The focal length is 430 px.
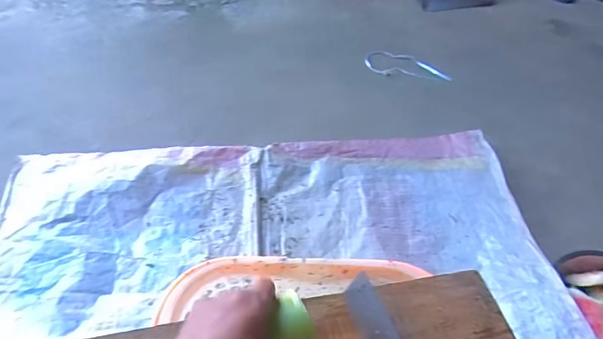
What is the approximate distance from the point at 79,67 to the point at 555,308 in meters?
1.383

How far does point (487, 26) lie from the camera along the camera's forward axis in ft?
5.536

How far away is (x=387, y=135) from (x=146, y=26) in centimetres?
95.5

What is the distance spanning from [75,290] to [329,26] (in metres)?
1.186

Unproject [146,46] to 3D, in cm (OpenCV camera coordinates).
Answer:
(-51.5, -40.9, 142.0)

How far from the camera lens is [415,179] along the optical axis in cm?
105.8

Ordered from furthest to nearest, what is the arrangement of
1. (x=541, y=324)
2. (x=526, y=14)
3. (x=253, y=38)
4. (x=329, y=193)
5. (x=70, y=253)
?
1. (x=526, y=14)
2. (x=253, y=38)
3. (x=329, y=193)
4. (x=70, y=253)
5. (x=541, y=324)

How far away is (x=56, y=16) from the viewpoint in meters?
1.584

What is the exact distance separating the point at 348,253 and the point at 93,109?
2.652 feet

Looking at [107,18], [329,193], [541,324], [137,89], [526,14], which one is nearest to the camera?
[541,324]

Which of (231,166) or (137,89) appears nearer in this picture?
(231,166)

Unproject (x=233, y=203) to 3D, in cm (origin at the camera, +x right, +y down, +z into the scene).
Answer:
(-15.5, 7.7, 97.3)

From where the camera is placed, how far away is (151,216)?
3.063 feet

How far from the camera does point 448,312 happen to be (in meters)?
0.558

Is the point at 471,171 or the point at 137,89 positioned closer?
the point at 471,171

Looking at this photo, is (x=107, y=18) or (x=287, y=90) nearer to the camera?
(x=287, y=90)

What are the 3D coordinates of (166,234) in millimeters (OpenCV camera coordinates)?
(-287, 138, 907)

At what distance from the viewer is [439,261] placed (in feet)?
2.973

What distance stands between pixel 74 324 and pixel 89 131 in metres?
0.562

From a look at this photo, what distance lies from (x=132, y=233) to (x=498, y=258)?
2.520 ft

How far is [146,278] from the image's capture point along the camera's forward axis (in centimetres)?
83.1

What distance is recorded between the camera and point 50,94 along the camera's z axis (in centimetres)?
121.9

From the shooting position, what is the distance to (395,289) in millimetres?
564
